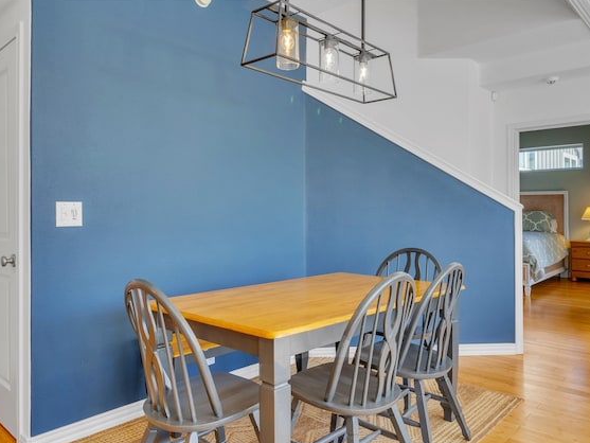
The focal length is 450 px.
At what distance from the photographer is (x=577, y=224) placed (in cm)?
751

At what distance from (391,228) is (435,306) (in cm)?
144

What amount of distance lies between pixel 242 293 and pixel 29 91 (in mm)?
1354

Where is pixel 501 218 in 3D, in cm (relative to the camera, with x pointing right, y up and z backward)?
(158, 2, -347)

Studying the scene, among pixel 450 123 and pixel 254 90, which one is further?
pixel 450 123

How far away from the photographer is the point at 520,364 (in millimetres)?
3304

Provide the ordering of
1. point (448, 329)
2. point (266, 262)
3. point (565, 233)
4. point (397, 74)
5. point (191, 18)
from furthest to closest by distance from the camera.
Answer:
point (565, 233)
point (397, 74)
point (266, 262)
point (191, 18)
point (448, 329)

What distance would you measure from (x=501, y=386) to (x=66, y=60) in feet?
10.2

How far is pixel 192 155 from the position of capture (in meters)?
2.70

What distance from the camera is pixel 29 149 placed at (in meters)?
2.06

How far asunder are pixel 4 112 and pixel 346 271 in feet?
8.05

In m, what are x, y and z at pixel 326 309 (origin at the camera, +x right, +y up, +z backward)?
(0.12, -0.35, -1.77)

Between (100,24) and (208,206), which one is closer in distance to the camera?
(100,24)

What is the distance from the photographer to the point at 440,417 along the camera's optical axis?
2458 millimetres

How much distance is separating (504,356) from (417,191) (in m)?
1.43

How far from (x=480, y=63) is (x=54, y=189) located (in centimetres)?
459

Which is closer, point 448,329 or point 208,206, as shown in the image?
point 448,329

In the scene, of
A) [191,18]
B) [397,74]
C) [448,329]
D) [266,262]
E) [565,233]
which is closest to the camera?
[448,329]

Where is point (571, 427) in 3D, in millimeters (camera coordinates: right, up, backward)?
(1416, -1055, -2327)

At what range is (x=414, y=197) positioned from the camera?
352cm

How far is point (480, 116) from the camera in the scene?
5106 mm

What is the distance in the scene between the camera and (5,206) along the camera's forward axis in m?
2.27

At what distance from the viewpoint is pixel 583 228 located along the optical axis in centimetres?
744
